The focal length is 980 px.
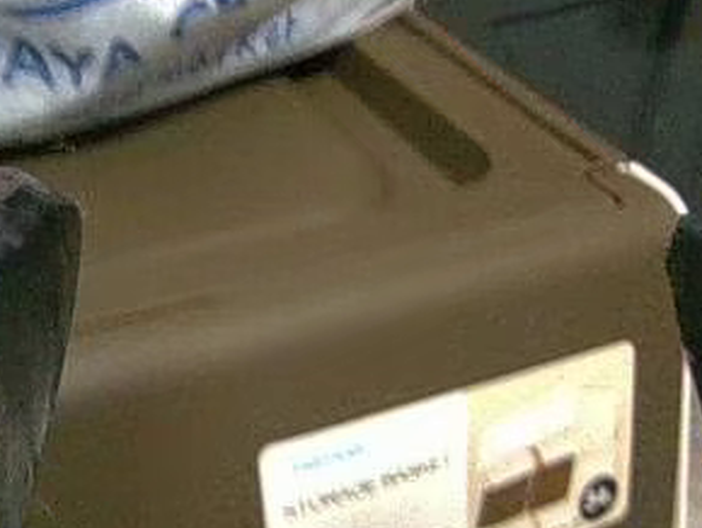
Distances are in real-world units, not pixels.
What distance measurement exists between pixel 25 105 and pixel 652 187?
0.542 feet

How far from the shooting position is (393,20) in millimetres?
334

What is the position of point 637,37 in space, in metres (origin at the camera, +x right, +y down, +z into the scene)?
(0.274, -0.218, 0.950)

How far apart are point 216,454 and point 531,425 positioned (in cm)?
7.5

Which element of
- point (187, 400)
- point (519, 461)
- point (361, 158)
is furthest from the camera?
point (361, 158)

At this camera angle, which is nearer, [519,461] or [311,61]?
[519,461]

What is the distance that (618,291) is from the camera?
0.779ft

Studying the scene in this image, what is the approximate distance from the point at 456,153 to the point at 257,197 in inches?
2.34

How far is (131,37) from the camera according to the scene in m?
0.26

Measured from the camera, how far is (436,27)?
33.3 centimetres

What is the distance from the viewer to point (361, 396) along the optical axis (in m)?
0.21

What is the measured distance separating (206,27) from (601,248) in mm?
119

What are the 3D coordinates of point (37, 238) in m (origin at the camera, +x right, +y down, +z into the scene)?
(-0.027, -0.002, 0.084)

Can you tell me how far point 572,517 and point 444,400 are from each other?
5.5 cm

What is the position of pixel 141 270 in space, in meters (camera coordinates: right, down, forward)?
(-0.048, 0.001, 0.226)

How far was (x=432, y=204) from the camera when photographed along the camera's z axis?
9.92 inches

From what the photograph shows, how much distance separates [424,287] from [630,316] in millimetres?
54

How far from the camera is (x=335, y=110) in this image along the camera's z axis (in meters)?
0.30

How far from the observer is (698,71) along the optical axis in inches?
40.90

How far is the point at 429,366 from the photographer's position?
0.716 feet

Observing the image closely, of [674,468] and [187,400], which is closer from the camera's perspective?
[187,400]

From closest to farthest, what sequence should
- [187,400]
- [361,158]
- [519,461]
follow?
1. [187,400]
2. [519,461]
3. [361,158]
